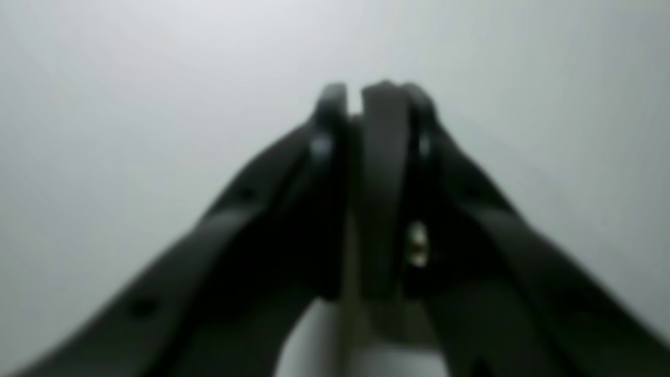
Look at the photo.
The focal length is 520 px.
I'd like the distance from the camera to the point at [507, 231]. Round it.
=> Looks like 7 cm.
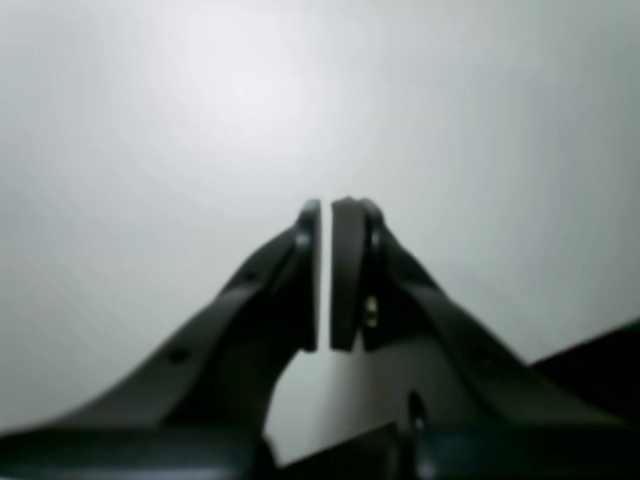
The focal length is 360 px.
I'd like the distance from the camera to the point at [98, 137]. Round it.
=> Looks like 17 cm.
